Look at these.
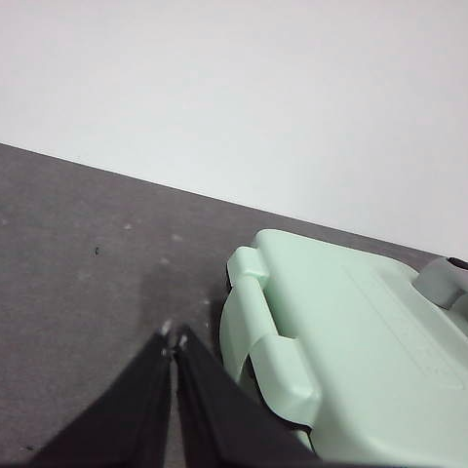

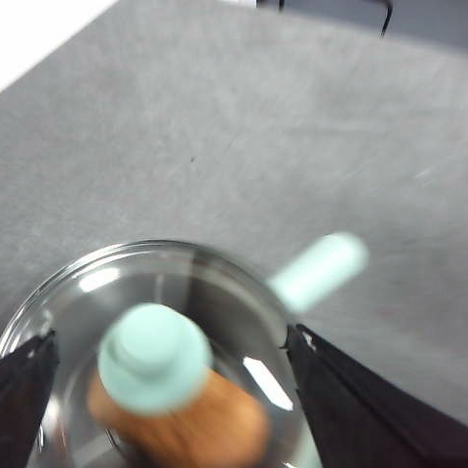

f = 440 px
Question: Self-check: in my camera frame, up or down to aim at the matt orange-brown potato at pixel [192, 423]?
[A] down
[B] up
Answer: A

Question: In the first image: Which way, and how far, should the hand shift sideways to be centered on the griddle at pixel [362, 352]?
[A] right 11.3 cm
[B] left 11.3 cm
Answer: A

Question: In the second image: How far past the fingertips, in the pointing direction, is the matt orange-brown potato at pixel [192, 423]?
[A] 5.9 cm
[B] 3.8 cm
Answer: A

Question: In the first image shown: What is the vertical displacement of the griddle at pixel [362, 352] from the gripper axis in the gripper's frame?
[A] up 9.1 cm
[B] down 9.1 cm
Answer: B

